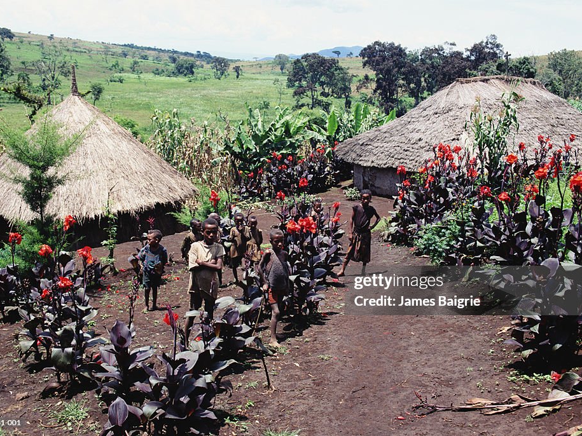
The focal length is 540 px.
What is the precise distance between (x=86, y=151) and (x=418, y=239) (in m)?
7.80

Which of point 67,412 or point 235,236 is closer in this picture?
point 67,412

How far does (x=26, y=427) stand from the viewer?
184 inches

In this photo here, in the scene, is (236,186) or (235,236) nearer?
(235,236)

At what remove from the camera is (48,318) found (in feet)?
19.5

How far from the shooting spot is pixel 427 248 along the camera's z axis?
9.15 metres

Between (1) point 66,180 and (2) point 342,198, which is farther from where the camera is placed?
(2) point 342,198

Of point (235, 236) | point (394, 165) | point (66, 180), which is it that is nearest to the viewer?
point (235, 236)

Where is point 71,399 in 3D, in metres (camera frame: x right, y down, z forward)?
(-2.12, 1.75, 5.14)

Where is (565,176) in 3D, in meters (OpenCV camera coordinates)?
(6.39, -0.97, 12.60)

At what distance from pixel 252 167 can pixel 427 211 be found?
9.37 meters

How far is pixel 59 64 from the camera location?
220 feet

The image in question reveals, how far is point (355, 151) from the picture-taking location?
1771 centimetres

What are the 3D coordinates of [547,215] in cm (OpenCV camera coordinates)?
(286, -3, 605)

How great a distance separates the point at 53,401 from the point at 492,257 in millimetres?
4913

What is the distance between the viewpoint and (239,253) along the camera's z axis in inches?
340

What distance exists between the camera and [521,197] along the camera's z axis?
12484 millimetres

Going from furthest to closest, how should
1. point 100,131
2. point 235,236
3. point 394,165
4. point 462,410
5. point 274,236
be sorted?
point 394,165
point 100,131
point 235,236
point 274,236
point 462,410

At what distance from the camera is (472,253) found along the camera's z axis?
8.24 metres

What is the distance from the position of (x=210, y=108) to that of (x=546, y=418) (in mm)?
51509

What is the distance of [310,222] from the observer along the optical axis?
6.95 metres

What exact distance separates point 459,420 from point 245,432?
1800 millimetres

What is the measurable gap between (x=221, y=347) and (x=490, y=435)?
272 centimetres
